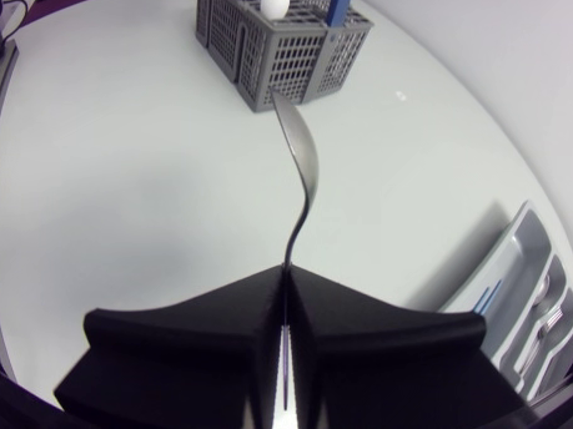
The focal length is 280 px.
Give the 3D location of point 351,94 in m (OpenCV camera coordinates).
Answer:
(0.095, -0.176, 0.382)

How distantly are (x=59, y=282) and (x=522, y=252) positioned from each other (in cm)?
58.1

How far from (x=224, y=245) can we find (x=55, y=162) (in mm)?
218

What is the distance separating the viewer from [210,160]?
280mm

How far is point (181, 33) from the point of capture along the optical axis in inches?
14.73

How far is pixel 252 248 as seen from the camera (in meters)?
0.250

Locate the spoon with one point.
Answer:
(305, 172)

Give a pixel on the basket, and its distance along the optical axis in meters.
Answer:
(281, 36), 0.227 meters

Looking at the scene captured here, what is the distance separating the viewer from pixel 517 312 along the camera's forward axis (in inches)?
9.08

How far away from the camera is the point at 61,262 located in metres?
0.199

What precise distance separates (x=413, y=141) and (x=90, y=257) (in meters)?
0.417

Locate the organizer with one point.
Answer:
(526,297)

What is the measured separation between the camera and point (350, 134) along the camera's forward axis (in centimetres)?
34.2

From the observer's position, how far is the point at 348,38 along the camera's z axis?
0.269 meters

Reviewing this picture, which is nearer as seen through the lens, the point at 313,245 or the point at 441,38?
the point at 313,245

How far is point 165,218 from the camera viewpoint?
0.799 feet

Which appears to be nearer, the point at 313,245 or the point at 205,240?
the point at 205,240

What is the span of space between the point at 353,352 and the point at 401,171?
33.4 centimetres

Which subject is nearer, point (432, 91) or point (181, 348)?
point (181, 348)

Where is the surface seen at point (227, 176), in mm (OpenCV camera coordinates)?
(-58, -38, 277)
